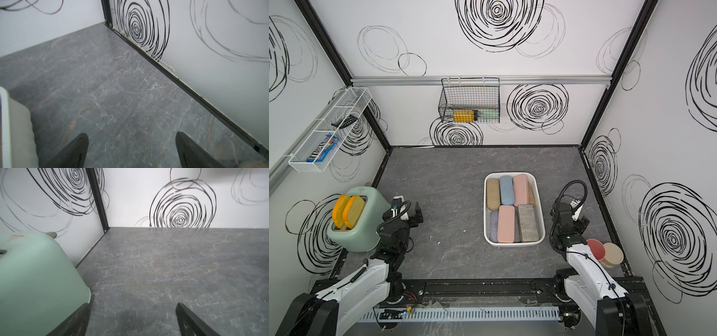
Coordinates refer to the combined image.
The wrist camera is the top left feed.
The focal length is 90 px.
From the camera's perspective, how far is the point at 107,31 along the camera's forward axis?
0.406m

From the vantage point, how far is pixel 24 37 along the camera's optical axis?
358 millimetres

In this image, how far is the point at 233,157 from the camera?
0.541 ft

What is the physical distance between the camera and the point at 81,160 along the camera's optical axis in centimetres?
8.4

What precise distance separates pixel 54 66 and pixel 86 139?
0.981 ft

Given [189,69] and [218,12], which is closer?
[218,12]

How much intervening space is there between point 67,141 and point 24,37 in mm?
429

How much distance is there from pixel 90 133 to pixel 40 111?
5.26 inches

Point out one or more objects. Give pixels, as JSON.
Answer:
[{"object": "white storage box", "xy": [5, 116]}]

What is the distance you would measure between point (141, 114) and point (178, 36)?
0.707 feet

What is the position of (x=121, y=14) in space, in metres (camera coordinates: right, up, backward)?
(-0.047, 0.283, -0.413)

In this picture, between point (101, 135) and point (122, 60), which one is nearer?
point (101, 135)

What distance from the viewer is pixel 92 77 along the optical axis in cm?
26.8

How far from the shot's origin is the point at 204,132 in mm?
187

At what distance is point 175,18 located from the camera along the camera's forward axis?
238mm

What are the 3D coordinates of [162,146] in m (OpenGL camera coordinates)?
(0.058, -0.109, -0.175)

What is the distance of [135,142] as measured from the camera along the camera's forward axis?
0.179 metres

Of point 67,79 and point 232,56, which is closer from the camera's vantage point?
point 232,56
